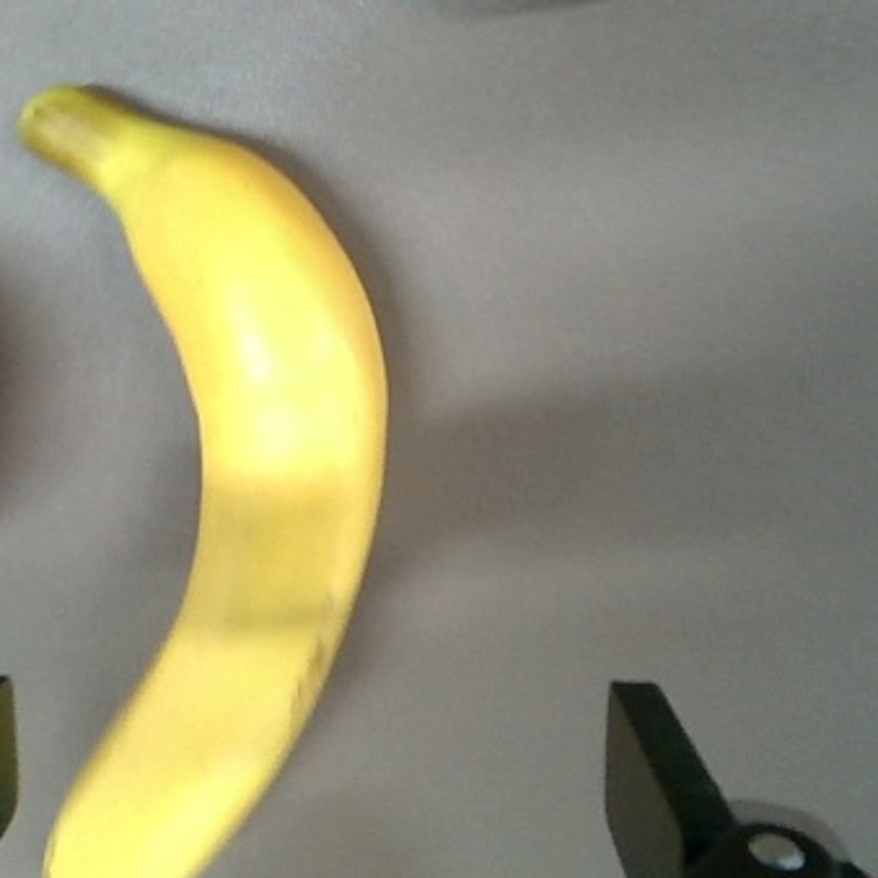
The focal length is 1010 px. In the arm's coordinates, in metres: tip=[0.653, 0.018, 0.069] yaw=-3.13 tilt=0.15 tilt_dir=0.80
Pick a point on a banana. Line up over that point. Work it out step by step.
Banana: pixel (242, 475)
Where the gripper would land: (342, 628)
Offset right in the picture ≈ -0.019 m
Offset up in the picture ≈ 0.033 m
Picture right, in the arm's axes = (cos(yaw), sin(yaw)) = (cos(-3.13), sin(-3.13)) = (-1.000, -0.012)
Picture up, in the arm's axes = (-sin(yaw), cos(yaw)) = (0.012, -1.000)
Move = offset right * picture right + offset up * picture up = -0.019 * (-1.000, -0.012) + 0.033 * (0.012, -1.000) = (0.019, -0.033) m
Target = tip + move = (0.653, 0.018) + (0.019, -0.033) = (0.672, -0.015) m
Length of the move = sqrt(0.019^2 + (-0.033)^2) = 0.038 m
Already lined up (within 0.02 m)? 0.038 >= 0.02, so no
